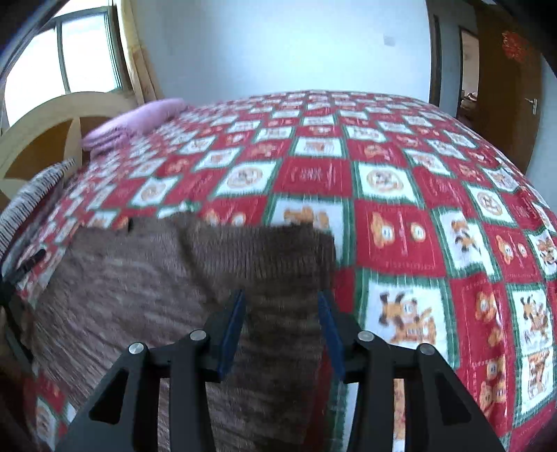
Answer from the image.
Input: Between point 366,218 and point 357,103, which is at greater depth? Answer in a sentence.
Output: Of point 366,218 and point 357,103, the one sitting further away is point 357,103.
Input: Between point 236,216 and point 404,108, which is at greater depth? Answer in a sentence.
Output: Of point 236,216 and point 404,108, the one sitting further away is point 404,108.
Input: Between point 300,106 and point 243,274, which is at greater depth? Answer in a sentence.
Output: Of point 300,106 and point 243,274, the one sitting further away is point 300,106.
Input: Give me the range from the camera to point 455,176. Answer in a sentence.
Output: From the lens, point 455,176 is about 24.7 cm away.
Input: Now find how far point 300,106 is from point 455,176. Tell me briefly.
Output: Straight-line distance, point 455,176 to point 300,106: 53.0 cm.
